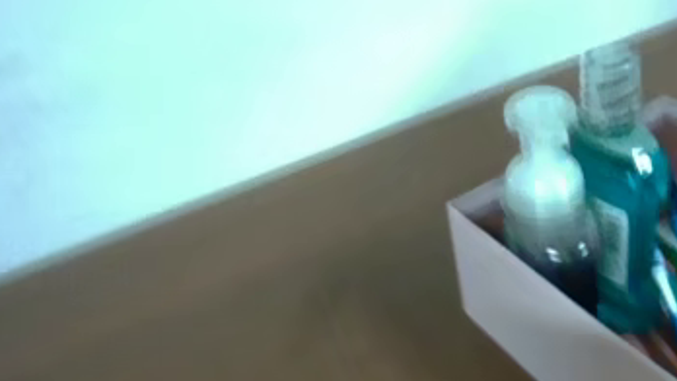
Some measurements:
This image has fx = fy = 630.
<question>What's the camera's distance to point (65, 10), in m? Answer in JSON.</question>
<answer>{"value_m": 0.552}</answer>
<question>Find the depth of point (246, 236). Report lengths in m. Answer in JSON.</question>
<answer>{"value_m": 0.583}</answer>
<question>How far is point (246, 236) located from point (55, 191), in m? Answer in JSON.</question>
<answer>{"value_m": 0.173}</answer>
<question>Give me the depth of point (59, 22). Report lengths in m. Answer in JSON.</question>
<answer>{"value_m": 0.554}</answer>
